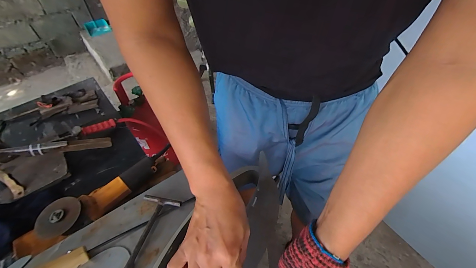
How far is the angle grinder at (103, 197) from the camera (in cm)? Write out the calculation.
Endpoints: (34, 231), (155, 171)
True size ≈ 35.4 cm
Size in the image = sqrt((155 - 34)^2 + (231 - 171)^2) = 135 px
Focal length ≈ 220 px
Depth = focal length * true size / size in the image = 220 * 35.4 / 135 = 57.7 cm
